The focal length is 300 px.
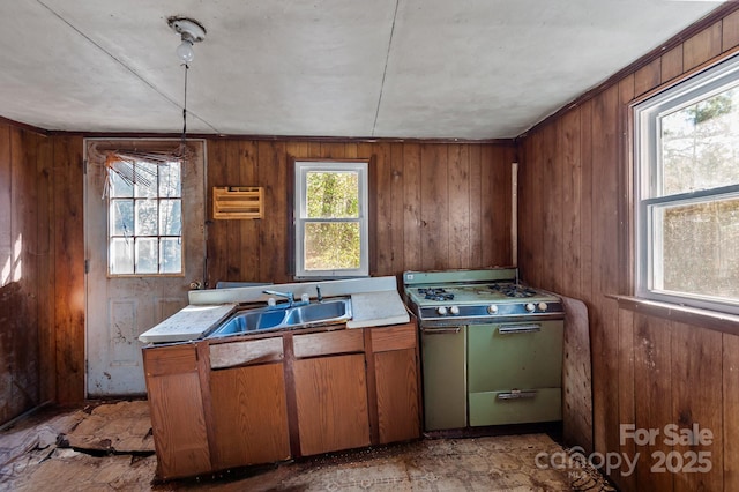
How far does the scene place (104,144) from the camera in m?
2.56

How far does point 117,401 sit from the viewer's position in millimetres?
2523

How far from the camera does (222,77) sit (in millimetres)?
1694

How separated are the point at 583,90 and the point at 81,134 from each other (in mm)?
3846

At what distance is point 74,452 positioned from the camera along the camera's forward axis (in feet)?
6.44

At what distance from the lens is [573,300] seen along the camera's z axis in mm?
1974

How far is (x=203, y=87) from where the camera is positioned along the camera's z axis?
5.91 feet

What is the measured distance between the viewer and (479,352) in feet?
6.59

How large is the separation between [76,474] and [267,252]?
1796 mm

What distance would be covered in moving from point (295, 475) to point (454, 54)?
8.08 feet

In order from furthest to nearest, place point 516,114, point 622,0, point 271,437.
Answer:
point 516,114 → point 271,437 → point 622,0

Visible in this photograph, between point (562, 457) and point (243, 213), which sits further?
point (243, 213)

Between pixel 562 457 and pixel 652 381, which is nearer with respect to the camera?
pixel 652 381

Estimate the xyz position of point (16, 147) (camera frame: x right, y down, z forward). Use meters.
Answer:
(-2.79, -0.78, 2.35)

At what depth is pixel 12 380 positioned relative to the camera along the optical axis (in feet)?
7.49

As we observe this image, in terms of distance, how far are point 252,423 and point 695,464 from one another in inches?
84.5

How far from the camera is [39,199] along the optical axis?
248 cm

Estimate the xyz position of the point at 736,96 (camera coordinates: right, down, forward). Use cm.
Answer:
(150, -61, 122)

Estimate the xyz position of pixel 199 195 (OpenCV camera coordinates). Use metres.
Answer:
(-1.49, -0.44, 2.61)

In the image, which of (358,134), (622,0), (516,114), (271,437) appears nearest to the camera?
(622,0)

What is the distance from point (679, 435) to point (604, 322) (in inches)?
23.0

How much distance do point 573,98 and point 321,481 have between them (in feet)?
9.30
